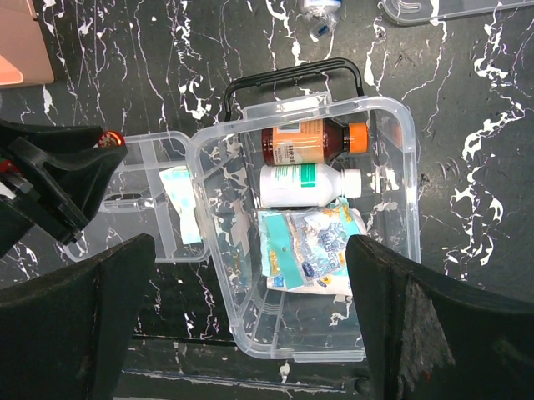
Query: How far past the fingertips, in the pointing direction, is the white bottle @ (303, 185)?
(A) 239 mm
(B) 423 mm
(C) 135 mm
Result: C
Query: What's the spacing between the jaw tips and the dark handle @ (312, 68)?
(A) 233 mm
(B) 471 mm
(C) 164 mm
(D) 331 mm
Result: A
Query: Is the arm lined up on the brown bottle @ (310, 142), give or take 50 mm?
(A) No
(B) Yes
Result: A
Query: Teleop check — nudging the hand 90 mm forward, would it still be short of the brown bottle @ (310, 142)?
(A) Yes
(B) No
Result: A
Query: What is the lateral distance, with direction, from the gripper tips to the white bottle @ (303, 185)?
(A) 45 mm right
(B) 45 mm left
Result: A
